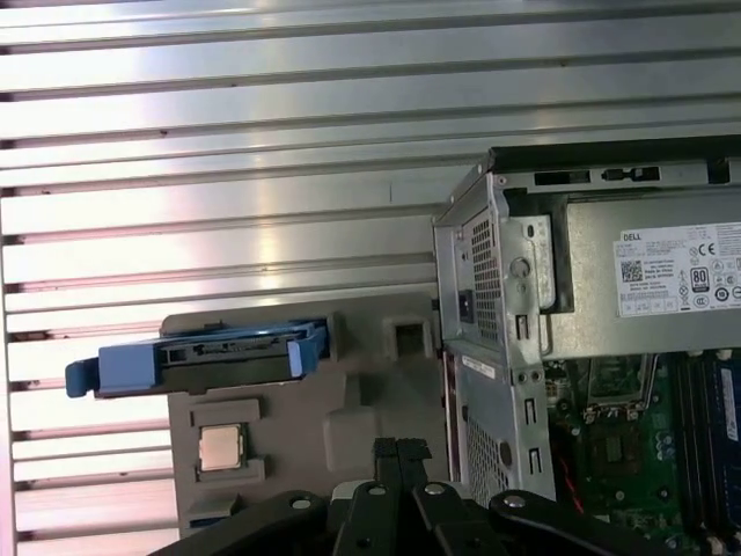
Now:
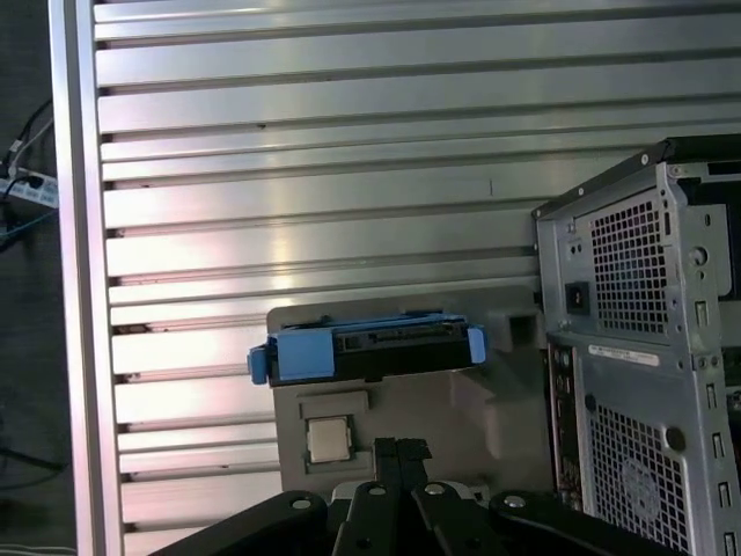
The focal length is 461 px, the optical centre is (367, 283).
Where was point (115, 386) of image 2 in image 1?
[10, 393]
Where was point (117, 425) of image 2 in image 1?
[12, 433]
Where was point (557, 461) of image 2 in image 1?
[451, 471]
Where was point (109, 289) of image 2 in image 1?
[5, 295]
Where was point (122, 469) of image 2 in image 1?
[17, 477]
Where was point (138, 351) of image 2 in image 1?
[36, 358]
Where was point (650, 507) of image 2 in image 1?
hidden
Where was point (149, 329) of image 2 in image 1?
[49, 336]
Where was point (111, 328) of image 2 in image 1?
[8, 335]
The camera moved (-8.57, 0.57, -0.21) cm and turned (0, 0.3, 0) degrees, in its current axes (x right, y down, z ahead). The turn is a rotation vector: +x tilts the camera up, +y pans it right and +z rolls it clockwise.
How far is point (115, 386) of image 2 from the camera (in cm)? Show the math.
Match in image 1: (10, 393)
Lens distortion: small
With the camera's turn undone = (10, 393) rotated by (0, -0.3, 0) degrees = (6, 393)
Shift in x = 6 − 115 = -109 px
Pixels from centre = 6 − 367 = -361 px
Depth = (focal length × move right − pixels from centre × move ahead) ÷ shift = (461 × (-8.57) − (-361) × (-0.21)) ÷ (-109) = (-3950.77 − 75.81) ÷ (-109) = -4026.58 ÷ (-109) = 36.9 cm
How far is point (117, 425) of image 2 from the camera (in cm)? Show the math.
Match in image 1: (12, 433)
Lens distortion: small
With the camera's turn undone = (12, 433) rotated by (0, -0.3, 0) degrees = (8, 434)
Shift in x = 8 − 117 = -109 px
Pixels from centre = 8 − 367 = -359 px
Depth = (focal length × move right − pixels from centre × move ahead) ÷ shift = (461 × (-8.57) − (-359) × (-0.21)) ÷ (-109) = (-3950.77 − 75.39) ÷ (-109) = -4026.16 ÷ (-109) = 36.9 cm
